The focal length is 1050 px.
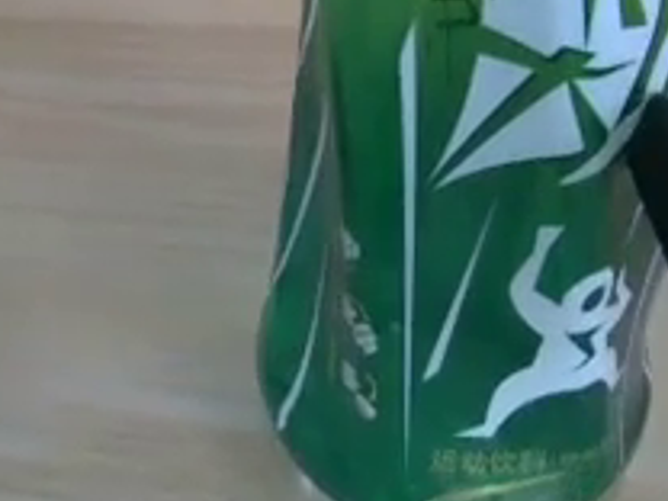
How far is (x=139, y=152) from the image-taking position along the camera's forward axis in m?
0.28

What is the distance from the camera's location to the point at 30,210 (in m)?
0.26

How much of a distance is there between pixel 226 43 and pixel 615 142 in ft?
0.68

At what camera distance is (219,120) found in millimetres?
291

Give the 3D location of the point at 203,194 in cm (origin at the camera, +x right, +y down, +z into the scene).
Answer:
(-3.4, -1.5, 27.0)

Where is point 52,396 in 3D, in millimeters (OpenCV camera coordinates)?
(-61, 32, 222)

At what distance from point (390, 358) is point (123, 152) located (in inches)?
5.60

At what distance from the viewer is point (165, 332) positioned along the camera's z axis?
0.775 ft

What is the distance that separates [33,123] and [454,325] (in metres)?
0.17

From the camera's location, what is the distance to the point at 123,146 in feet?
0.92

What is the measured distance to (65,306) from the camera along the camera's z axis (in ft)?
0.79

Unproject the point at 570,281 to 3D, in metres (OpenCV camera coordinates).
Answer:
(0.030, 0.004, 0.146)

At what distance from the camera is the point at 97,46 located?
1.031 feet

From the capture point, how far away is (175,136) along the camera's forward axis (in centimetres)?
28.5

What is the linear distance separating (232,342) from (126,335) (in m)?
0.02

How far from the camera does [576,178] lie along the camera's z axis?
0.13m
